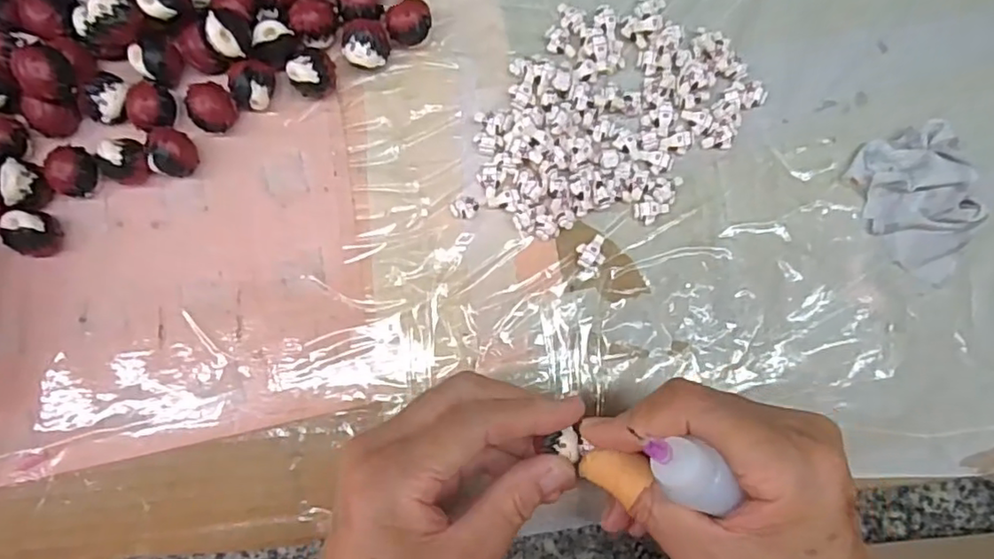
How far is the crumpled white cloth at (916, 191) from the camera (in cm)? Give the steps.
Edge pixels: (893, 134), (948, 277)
Real size: about 7.0 cm
Apparent size = sqrt((948 - 893)^2 + (277 - 134)^2) = 153 px
Focal length: about 600 px
Distance from the camera = focal length * real size / apparent size = 600 * 7.0 / 153 = 27.5 cm
